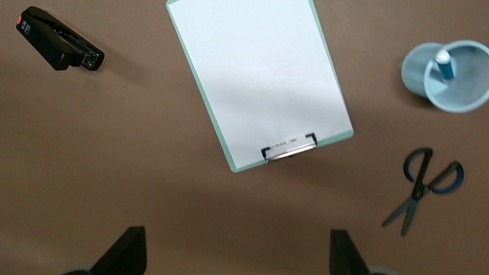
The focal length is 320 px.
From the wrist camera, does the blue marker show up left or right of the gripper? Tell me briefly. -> Right, as far as I can tell.
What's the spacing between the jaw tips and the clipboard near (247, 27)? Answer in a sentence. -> That's about 39.9cm.
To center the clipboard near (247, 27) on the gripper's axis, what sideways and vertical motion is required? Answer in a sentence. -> Move the gripper 0.8cm to the left and 17.1cm up.
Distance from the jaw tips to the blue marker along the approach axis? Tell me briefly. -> 22.5cm.
